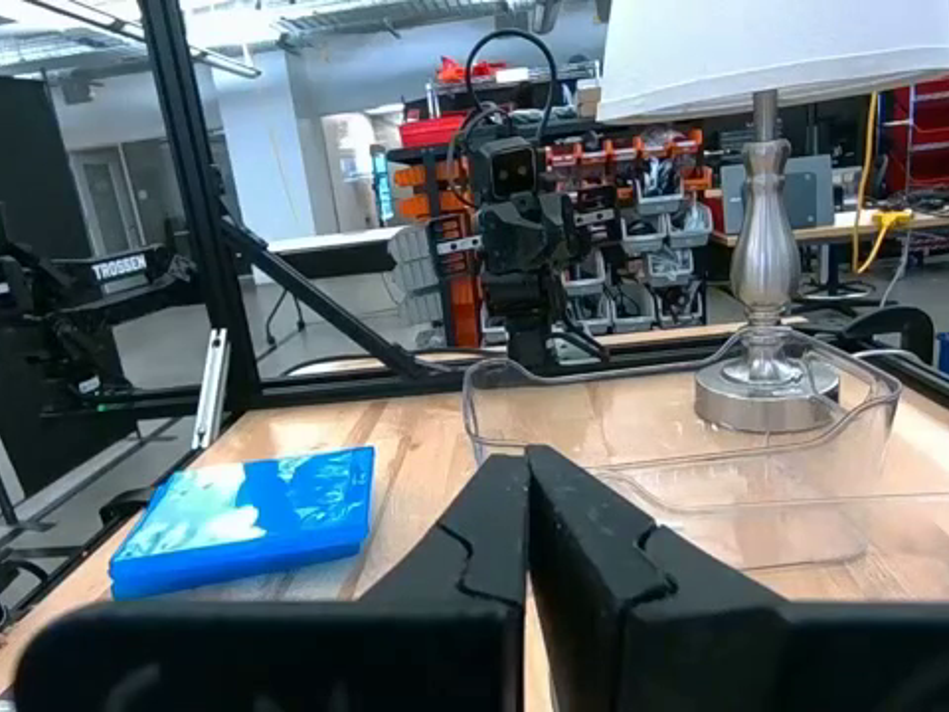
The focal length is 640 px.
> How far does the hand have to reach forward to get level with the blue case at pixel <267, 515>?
Around 292 millimetres.
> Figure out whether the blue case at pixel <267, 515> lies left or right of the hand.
Left.
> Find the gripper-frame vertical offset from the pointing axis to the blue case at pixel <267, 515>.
211 millimetres down.
